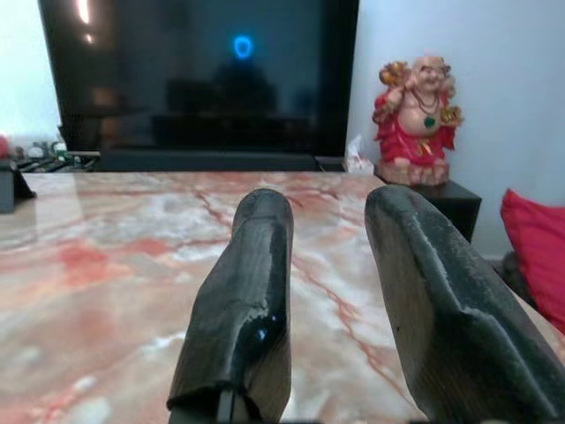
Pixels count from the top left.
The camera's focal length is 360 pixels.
How much extra depth does point (168, 185) have over point (222, 259)? Use cm. roughly 63.8 cm
Distance between point (222, 259) and point (448, 233) please
Use cm. roughly 4.7 cm
Point (448, 233) is less than 4.5 cm from camera, true? (yes/no) no
Is it the case that point (529, 275) is closer to the camera than point (337, 341)? (yes/no) no
When you look at this photo, can you tell me which of the two, point (41, 363) or point (261, 178), is positioned farther away from the camera that took it? point (261, 178)
From point (168, 185), how far is point (337, 341)? Use cm. roughly 51.7 cm
How far from point (41, 363) is point (529, 275)? Use cm. roughly 92.8 cm
